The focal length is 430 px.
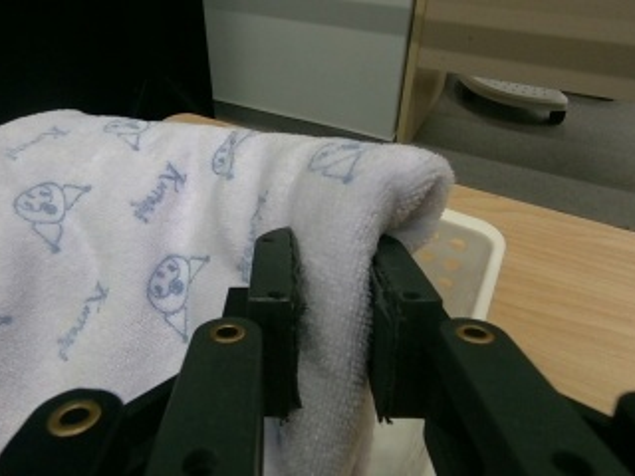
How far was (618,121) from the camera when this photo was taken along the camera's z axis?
1664 millimetres

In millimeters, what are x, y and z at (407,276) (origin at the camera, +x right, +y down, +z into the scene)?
(17, 7, 83)

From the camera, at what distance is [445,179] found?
0.340 ft

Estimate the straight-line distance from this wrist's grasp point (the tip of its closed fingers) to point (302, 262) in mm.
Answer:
18

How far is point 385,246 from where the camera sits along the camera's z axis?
9.5 centimetres

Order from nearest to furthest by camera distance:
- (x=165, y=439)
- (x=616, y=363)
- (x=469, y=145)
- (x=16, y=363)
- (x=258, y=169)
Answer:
(x=165, y=439) < (x=16, y=363) < (x=258, y=169) < (x=616, y=363) < (x=469, y=145)

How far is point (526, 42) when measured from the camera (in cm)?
113.3

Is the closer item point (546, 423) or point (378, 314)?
point (546, 423)

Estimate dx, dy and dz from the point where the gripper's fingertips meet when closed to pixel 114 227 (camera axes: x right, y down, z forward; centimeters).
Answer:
(-6.4, -1.0, 1.7)

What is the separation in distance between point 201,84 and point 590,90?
43.25 inches

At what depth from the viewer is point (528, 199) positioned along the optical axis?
1.34m

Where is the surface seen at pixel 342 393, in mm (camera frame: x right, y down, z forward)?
(5, 31, 85)

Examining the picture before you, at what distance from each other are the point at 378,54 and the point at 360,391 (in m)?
1.32

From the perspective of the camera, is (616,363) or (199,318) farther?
(616,363)

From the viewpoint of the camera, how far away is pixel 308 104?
1453 mm

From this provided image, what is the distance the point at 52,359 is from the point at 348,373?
78 mm

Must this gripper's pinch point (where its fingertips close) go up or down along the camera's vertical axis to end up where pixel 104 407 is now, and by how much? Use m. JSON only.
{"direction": "down", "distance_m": 0.016}

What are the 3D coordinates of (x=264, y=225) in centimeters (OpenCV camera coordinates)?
(-1.4, -0.3, 11.2)

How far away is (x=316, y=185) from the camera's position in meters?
0.11

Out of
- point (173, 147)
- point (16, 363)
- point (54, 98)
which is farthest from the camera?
point (54, 98)

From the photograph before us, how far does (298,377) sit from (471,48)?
4.257 feet

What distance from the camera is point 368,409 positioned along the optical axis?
0.09 m

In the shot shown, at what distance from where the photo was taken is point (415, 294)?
77 millimetres

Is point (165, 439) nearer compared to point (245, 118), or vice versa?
point (165, 439)

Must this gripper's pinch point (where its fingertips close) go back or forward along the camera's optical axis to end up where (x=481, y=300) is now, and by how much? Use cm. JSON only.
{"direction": "forward", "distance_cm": 8.8}

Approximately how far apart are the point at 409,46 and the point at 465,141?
0.46 meters
